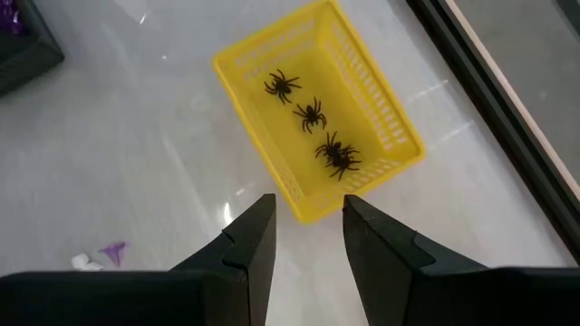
To set a cup down as far from the small purple trinket at column 113, row 250 as possible, which side of the image should it go on, right or left?
Right
In the camera image, if the gripper moves a little to the right, is it moving away from or toward the small purple trinket at column 113, row 250?
Away from
